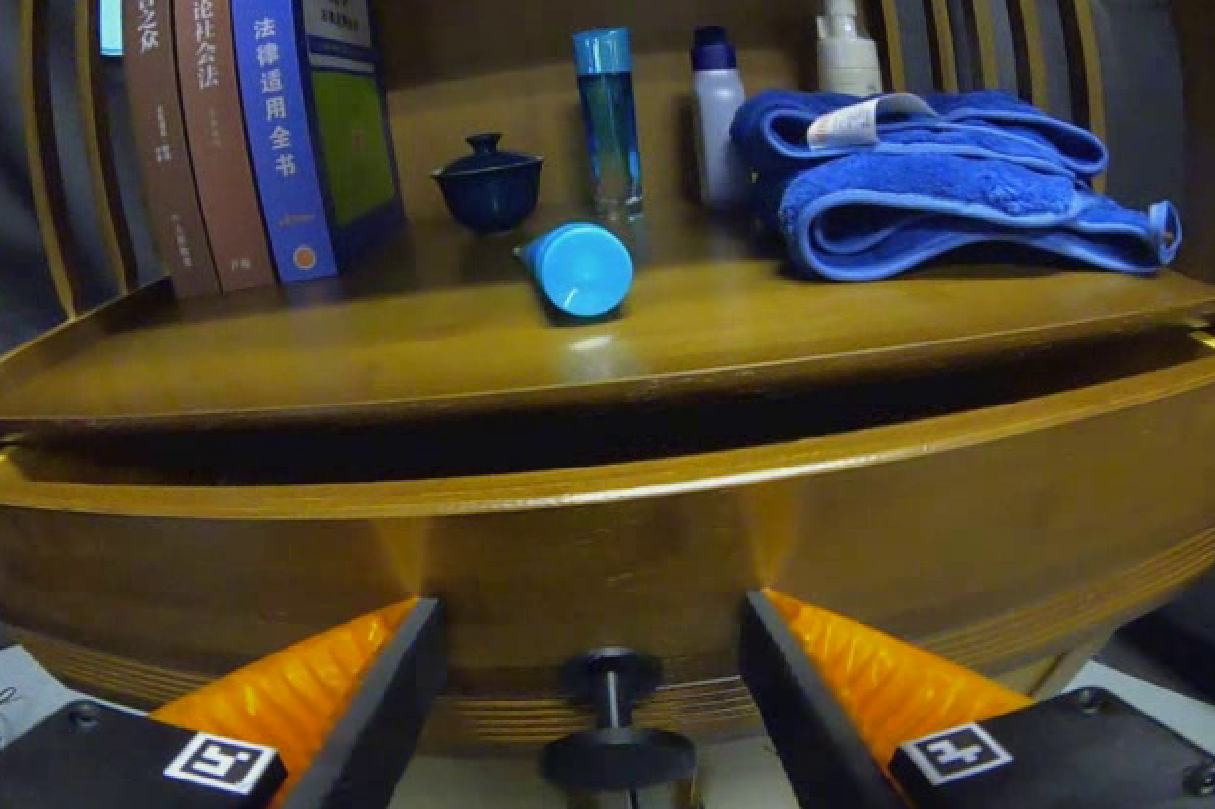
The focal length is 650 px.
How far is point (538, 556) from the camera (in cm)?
12.5
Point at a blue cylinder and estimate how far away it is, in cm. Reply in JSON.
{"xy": [575, 266], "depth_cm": 20.7}
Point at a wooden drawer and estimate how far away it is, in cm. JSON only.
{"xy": [1009, 510], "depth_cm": 12.5}
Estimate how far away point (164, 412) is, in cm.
17.7
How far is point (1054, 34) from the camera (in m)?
0.233
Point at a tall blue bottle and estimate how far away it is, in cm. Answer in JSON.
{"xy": [609, 117], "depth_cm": 38.4}
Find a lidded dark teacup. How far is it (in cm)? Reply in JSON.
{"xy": [487, 184], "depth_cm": 37.6}
